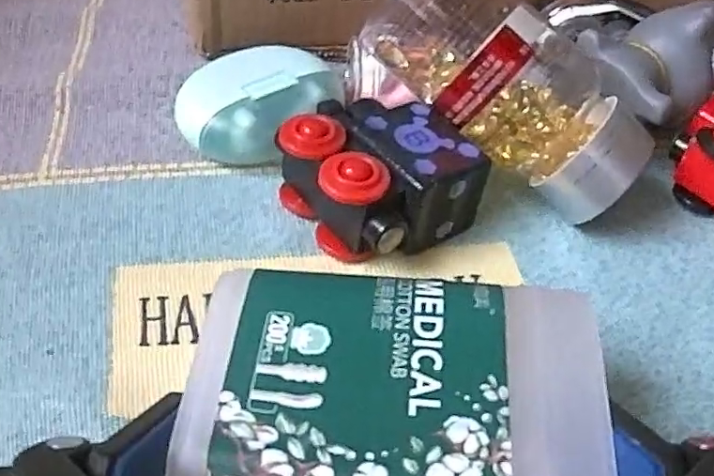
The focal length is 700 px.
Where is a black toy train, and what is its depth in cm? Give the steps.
Location: (384, 182)
Opposite edges: (282, 184), (489, 173)
Span in the image = √((489 - 282)² + (184 - 173)²) = 207 px
Actual span ≈ 6.2 cm
Depth = focal length × actual span / span in the image = 700 × 6.2 / 207 = 21.0 cm
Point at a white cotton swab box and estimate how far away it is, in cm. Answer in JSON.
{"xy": [384, 425], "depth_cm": 12.0}
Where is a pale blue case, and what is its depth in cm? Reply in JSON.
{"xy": [256, 100], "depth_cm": 22.5}
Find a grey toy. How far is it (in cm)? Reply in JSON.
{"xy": [665, 58], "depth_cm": 24.2}
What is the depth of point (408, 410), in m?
0.12
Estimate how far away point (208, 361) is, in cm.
12.7
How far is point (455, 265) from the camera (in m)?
0.21
